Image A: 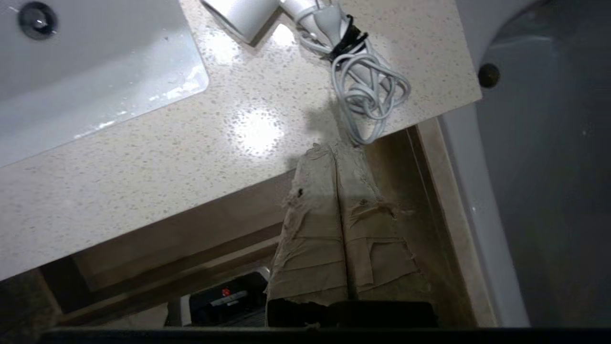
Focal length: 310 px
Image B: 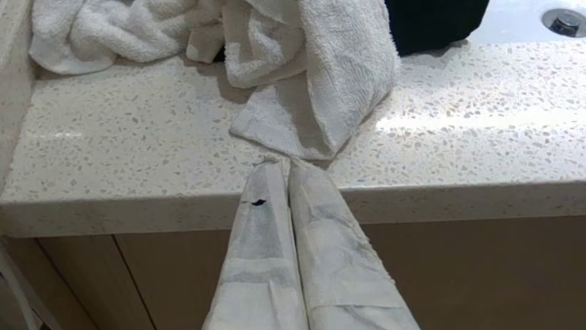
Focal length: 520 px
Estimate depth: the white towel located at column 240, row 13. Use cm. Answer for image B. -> 33.5cm
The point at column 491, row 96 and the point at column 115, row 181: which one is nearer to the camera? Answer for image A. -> the point at column 115, row 181
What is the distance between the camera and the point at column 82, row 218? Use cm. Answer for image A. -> 39.1cm
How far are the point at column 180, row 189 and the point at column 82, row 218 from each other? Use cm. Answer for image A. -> 13.1cm
